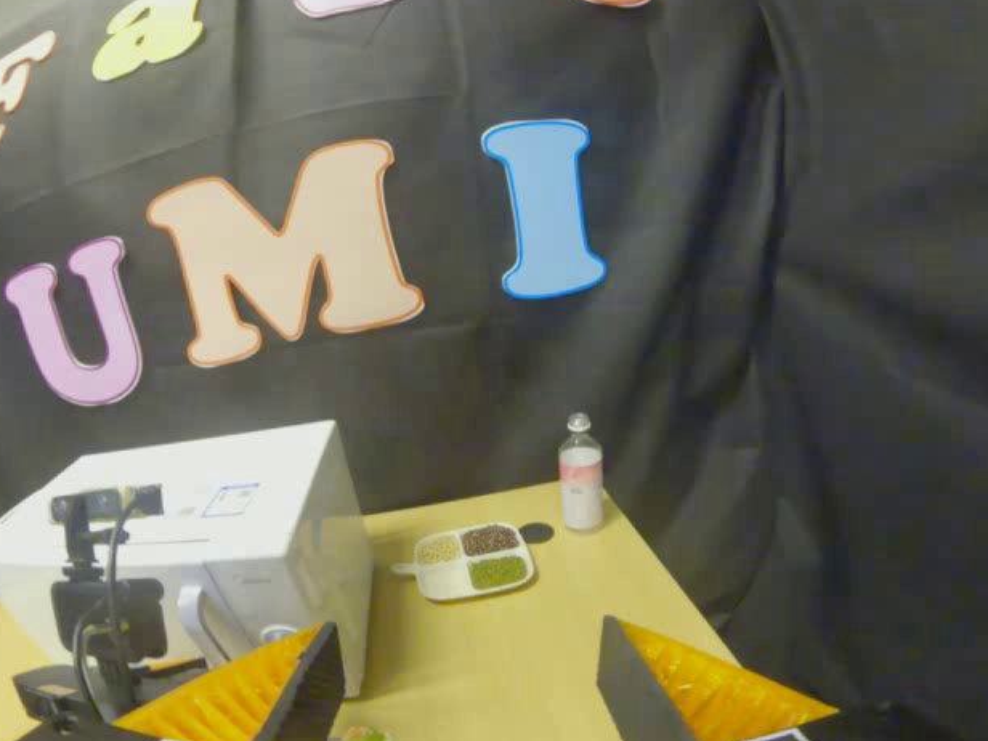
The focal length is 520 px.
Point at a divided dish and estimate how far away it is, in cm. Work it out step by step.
Location: (473, 562)
Edges: (406, 574), (527, 551)
Span in the image = sqrt((527 - 406)**2 + (574 - 551)**2) = 123 px
Physical span ~ 17.1 cm
Depth = focal length * physical span / span in the image = 520 * 17.1 / 123 = 72.3 cm
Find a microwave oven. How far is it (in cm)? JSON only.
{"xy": [191, 550], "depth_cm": 38.9}
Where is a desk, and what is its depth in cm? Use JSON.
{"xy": [512, 725], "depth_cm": 42.7}
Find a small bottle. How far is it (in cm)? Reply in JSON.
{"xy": [579, 475], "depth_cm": 68.9}
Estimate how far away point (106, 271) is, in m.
0.63
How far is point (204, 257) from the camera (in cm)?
63.8
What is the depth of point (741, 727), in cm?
7.8
